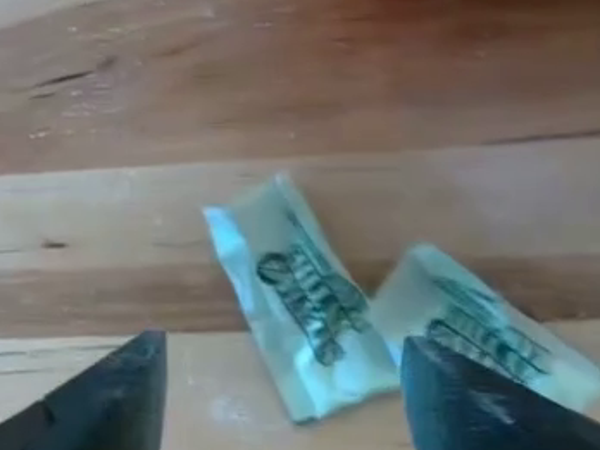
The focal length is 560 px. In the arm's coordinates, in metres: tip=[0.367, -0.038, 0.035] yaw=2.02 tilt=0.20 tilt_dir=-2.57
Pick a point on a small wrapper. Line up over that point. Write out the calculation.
Small wrapper: pixel (300, 297)
Where the gripper would land: (285, 321)
Error right in the image ≈ 0.004 m
Error up in the image ≈ 0.006 m
Image right, in the arm's axes = (cos(yaw), sin(yaw)) = (cos(2.02), sin(2.02)) = (-0.434, 0.901)
Image up, in the arm's axes = (-sin(yaw), cos(yaw)) = (-0.901, -0.434)
Move = error right * image right + error up * image up = 0.004 * (-0.434, 0.901) + 0.006 * (-0.901, -0.434) = (-0.007, 0.001) m
New position = tip + move = (0.367, -0.038) + (-0.007, 0.001) = (0.360, -0.037) m
Length of the move = sqrt((-0.007)^2 + 0.001^2) = 0.007 m
Lined up before the move (within 0.02 m)? 0.007 < 0.02, so yes
